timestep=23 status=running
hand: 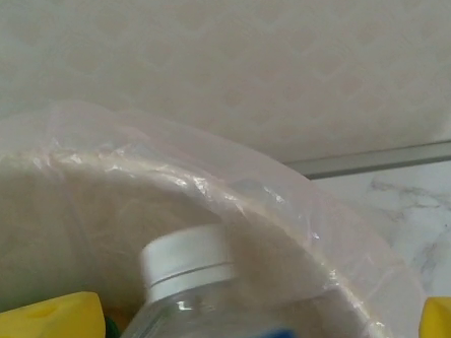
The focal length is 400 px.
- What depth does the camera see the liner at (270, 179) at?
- around 15.3cm
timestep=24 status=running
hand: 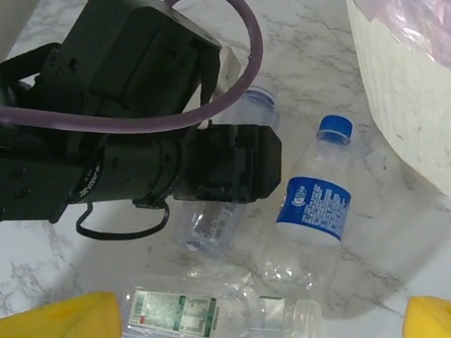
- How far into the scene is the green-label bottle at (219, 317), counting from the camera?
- around 31.2cm
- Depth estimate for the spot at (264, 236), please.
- around 38.2cm
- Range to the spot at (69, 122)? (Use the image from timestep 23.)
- around 16.9cm
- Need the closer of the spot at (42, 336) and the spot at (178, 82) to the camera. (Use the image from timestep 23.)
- the spot at (42, 336)
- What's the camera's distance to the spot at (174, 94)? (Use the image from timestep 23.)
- around 39.3cm
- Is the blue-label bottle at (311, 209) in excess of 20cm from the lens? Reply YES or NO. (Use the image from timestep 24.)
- YES
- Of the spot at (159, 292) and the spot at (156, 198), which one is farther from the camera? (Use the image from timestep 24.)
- the spot at (159, 292)
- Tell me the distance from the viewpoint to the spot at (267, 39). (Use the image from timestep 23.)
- around 34.8cm
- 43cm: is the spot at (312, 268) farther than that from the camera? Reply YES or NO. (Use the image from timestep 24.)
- NO
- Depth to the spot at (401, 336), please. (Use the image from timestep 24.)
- around 30.9cm
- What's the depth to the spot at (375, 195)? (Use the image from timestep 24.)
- around 35.8cm
